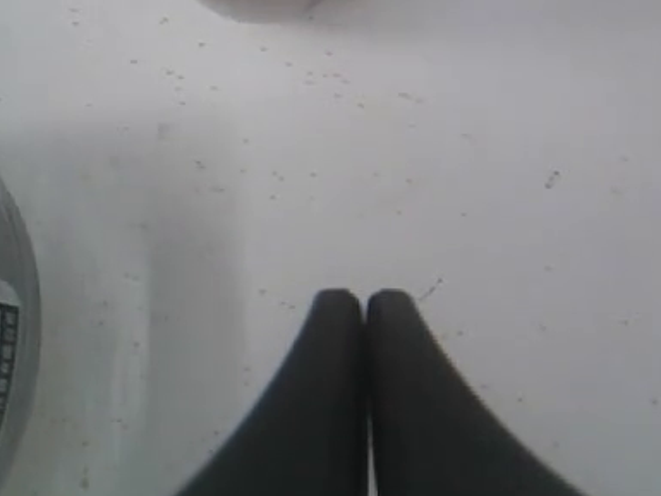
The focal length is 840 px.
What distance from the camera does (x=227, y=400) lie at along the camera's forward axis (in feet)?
1.004

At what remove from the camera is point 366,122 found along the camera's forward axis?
32.0 cm

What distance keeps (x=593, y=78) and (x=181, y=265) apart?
167 mm

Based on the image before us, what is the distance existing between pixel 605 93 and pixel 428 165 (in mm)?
70

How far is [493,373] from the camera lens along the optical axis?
0.294 meters

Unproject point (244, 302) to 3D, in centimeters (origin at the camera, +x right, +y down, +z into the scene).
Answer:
(-3.1, 2.0, 31.3)

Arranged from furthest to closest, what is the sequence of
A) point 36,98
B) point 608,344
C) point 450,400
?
point 36,98 → point 608,344 → point 450,400

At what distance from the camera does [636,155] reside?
0.300 metres

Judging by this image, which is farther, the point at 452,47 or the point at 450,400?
the point at 452,47

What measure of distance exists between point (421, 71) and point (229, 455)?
0.851ft

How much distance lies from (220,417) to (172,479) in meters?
0.025

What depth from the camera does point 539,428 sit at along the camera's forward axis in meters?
0.288

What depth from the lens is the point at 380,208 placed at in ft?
1.026

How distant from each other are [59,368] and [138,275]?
42 mm

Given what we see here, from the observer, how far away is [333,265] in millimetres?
312

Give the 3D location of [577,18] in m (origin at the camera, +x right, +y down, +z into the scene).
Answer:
(0.094, -0.087, 0.313)

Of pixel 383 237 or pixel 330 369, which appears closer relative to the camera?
pixel 330 369

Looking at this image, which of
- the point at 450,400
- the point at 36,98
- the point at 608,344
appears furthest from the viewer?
the point at 36,98

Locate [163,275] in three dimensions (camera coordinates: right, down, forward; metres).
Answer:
(-0.061, 0.010, 0.316)

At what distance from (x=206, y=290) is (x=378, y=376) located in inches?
8.62

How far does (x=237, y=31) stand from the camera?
1.108 feet

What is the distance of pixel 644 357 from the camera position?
287mm

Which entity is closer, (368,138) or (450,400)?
(450,400)
